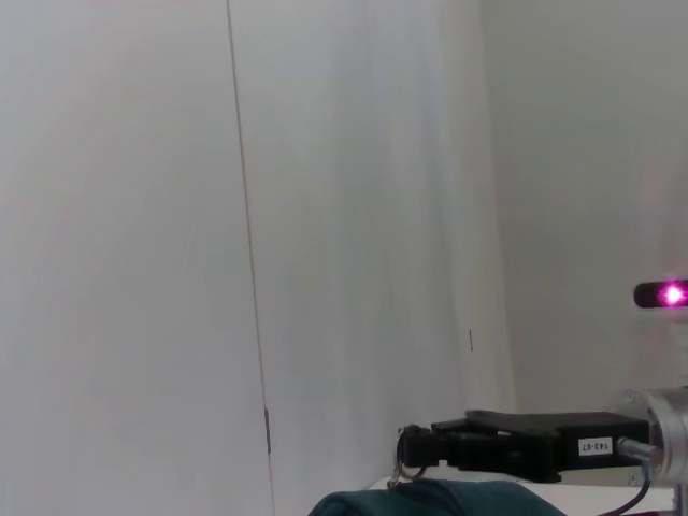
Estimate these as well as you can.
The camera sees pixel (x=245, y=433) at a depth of 605 mm.
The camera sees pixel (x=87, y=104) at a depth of 472 mm.
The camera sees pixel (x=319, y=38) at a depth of 821 mm.
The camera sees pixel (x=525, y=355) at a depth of 1630 mm.
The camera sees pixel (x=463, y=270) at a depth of 1299 mm.
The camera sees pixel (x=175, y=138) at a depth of 555 mm.
